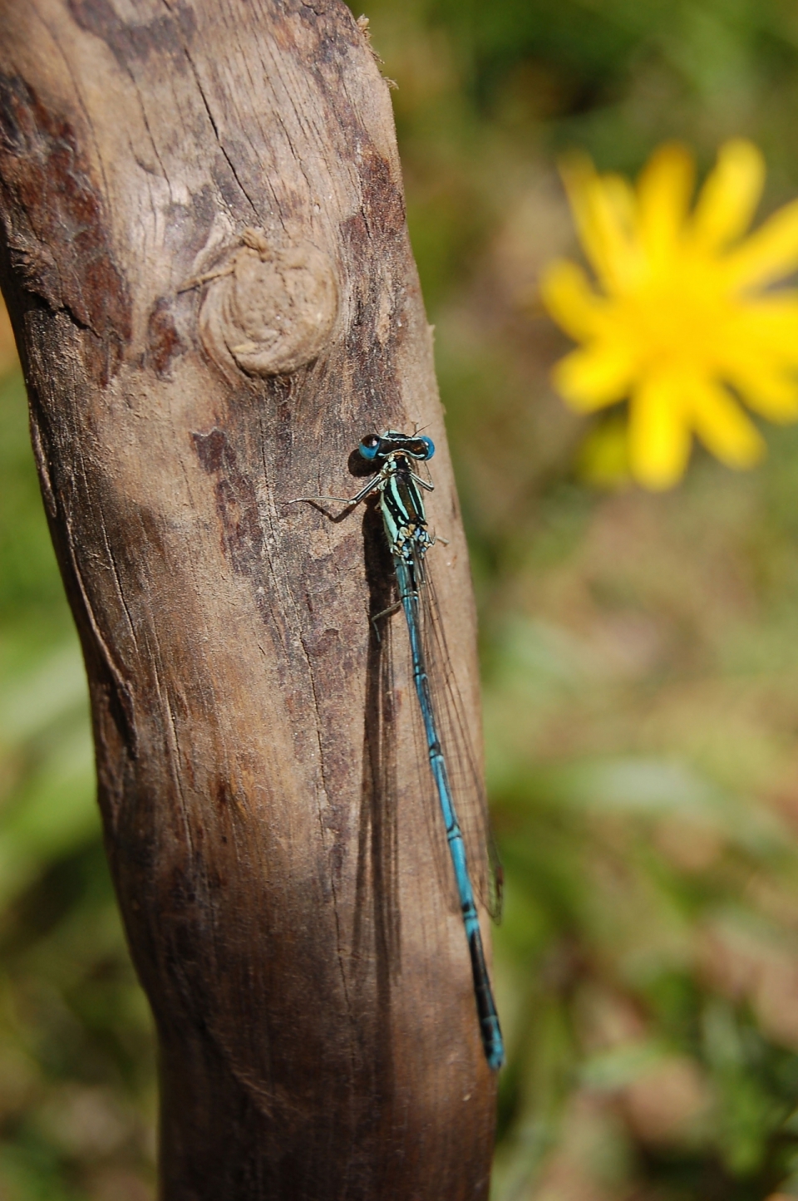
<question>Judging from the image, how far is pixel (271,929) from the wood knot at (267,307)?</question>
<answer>~4 centimeters</answer>
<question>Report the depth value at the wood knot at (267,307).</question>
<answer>~7 centimeters</answer>
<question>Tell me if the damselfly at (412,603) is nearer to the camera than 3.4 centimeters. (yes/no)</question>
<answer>no</answer>
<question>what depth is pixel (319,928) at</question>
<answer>~8 centimeters</answer>
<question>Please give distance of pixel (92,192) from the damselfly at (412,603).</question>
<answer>~3 centimeters</answer>
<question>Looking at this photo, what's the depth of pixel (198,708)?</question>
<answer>~7 centimeters</answer>
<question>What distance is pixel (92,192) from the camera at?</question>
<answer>~7 centimeters</answer>
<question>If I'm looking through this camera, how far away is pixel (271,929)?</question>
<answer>~8 centimeters</answer>
